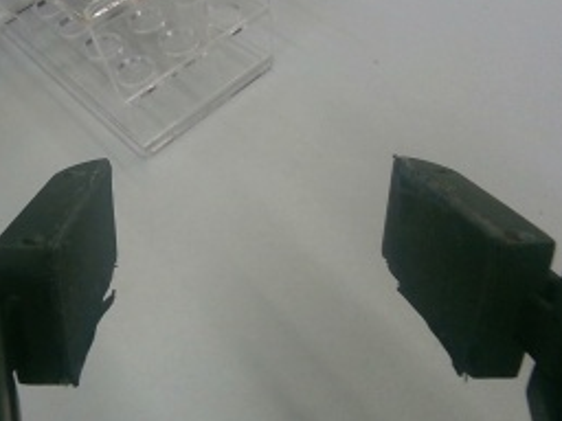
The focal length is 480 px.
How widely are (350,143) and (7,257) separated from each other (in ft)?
0.527

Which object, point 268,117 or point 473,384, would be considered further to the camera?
point 268,117

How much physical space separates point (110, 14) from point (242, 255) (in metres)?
0.097

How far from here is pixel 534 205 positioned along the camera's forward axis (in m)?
0.187

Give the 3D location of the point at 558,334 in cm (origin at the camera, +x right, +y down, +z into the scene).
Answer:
(3.8, 1.7, 7.2)

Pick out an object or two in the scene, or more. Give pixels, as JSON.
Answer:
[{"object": "clear rack", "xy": [137, 33]}]

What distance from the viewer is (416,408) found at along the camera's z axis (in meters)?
0.151

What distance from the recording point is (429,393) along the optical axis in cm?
15.3

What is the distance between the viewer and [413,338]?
0.531 ft

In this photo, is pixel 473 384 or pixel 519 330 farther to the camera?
pixel 473 384

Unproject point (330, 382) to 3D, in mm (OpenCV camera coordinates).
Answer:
(15, 54, 155)

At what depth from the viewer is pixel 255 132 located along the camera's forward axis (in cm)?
21.2

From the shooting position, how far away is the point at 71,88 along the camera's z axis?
232mm

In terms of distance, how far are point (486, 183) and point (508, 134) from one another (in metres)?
0.027

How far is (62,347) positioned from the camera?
70mm

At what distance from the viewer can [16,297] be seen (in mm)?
67

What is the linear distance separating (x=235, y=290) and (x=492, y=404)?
0.086m

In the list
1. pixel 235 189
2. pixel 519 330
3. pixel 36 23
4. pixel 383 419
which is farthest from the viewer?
pixel 36 23
